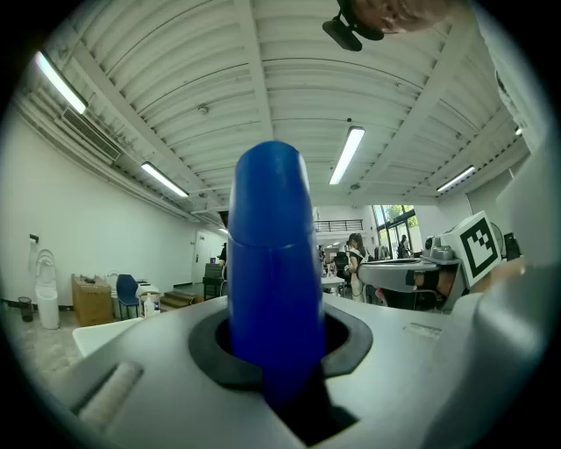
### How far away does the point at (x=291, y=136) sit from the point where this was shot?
About 1.69 m

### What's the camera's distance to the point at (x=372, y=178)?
About 2.38 m

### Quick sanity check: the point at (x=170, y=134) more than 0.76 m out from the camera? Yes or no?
Yes

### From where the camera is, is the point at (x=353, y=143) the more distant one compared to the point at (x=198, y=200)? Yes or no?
No

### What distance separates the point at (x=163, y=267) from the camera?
About 2.95 m

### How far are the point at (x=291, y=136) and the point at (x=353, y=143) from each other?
About 0.86 m

